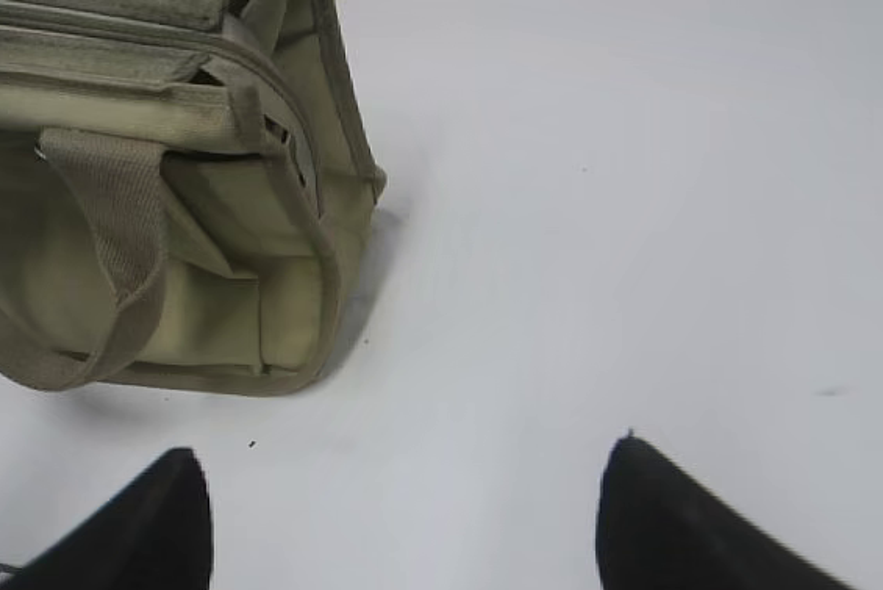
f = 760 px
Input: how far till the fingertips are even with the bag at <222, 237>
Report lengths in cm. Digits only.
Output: 24.5
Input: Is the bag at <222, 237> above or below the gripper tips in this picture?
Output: above
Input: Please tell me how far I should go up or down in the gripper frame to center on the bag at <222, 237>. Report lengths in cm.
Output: down 2.7
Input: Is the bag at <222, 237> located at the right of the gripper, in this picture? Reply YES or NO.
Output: NO
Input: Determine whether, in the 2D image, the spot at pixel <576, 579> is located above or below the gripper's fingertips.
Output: below
